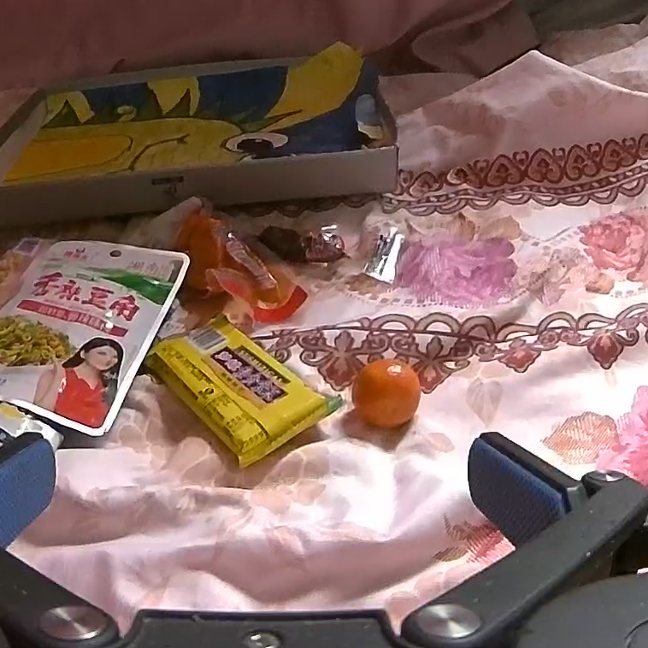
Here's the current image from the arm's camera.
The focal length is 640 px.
- So how far away from us is the white pouch in this picture?
A) 34.8 cm
B) 60.5 cm
C) 20.0 cm
D) 105.4 cm
- A) 34.8 cm
- How far does the dark sweet lie from the point of view of this shot?
A) 28.7 cm
B) 43.2 cm
- B) 43.2 cm
- Would a 2 cm slot accommodate the small tangerine widthwise?
A) No
B) Yes
- A) No
- Out of the shallow cardboard box and the yellow bar, which is closer in?
A) the yellow bar
B) the shallow cardboard box
- A) the yellow bar
- From this vantage point, how far off is the flowered bedspread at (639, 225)?
A) 135.9 cm
B) 91.1 cm
C) 40.9 cm
D) 61.1 cm
- C) 40.9 cm
